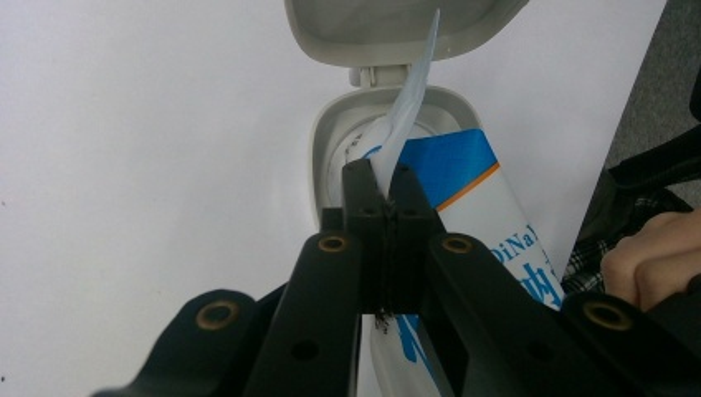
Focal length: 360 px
* **the grey collar at pixel (328,141) distance from viewpoint (centimeters):** 16
* **distant one of pixel (424,30), pixel (106,293):** pixel (106,293)
* **the open lid at pixel (397,28) range from camera (centimeters):** 13
* **line length the grey collar at pixel (328,141) to the open lid at pixel (397,28) (centimeters):** 5
* **pixel (587,182) camera distance (centimeters):** 26
* **pixel (181,27) camera range (centimeters):** 25
